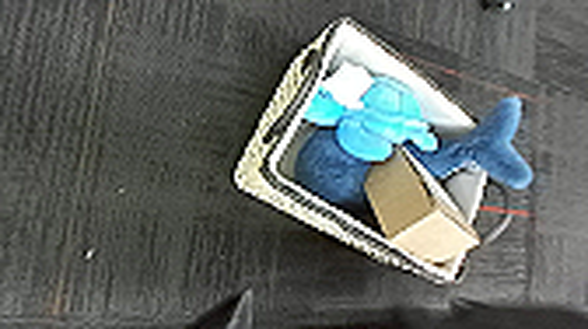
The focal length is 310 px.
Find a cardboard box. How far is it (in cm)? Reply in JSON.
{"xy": [425, 225], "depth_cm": 43.9}
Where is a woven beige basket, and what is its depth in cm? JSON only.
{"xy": [344, 43], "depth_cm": 49.9}
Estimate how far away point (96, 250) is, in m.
0.482
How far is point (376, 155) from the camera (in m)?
0.485
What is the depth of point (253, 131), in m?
0.585
